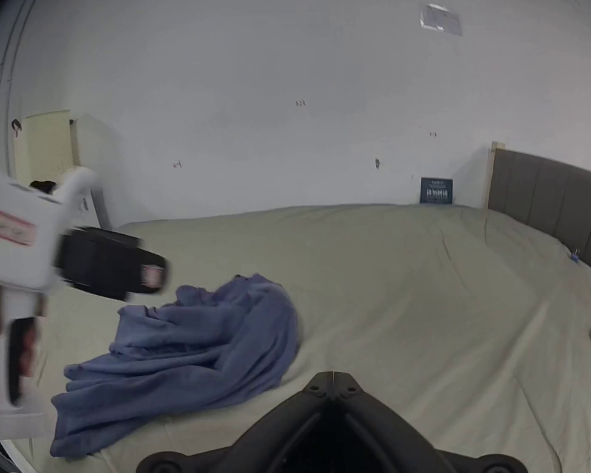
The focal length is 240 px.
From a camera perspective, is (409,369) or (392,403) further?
(409,369)

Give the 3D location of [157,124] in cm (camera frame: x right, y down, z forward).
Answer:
(-73.2, -59.2, 107.5)

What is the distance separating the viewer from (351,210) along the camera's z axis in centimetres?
95.4

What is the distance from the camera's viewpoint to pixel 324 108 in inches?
38.69

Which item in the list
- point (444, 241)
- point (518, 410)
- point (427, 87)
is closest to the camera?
point (518, 410)

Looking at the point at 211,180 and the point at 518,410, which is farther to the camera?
the point at 211,180

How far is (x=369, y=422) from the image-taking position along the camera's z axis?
58 millimetres

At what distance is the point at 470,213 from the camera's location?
838 millimetres

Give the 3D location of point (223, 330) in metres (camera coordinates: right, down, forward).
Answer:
(-0.119, 0.145, 0.360)

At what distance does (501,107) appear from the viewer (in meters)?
0.816

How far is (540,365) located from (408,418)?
245 millimetres

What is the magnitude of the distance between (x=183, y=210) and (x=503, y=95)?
5.824 feet

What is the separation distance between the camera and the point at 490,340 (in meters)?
0.273

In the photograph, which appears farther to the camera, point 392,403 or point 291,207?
point 291,207

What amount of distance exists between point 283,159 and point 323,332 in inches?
35.01

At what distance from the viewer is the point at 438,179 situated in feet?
3.347

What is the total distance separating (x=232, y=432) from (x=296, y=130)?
1075 millimetres

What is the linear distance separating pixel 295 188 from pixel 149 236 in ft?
2.257

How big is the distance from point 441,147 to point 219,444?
1281 mm

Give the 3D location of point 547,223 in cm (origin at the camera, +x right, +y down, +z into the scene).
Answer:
(86.4, -8.5, 52.7)

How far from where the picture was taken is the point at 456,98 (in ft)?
2.829

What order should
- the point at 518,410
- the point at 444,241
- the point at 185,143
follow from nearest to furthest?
the point at 518,410 → the point at 444,241 → the point at 185,143

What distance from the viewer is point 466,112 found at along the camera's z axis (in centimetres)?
87.7
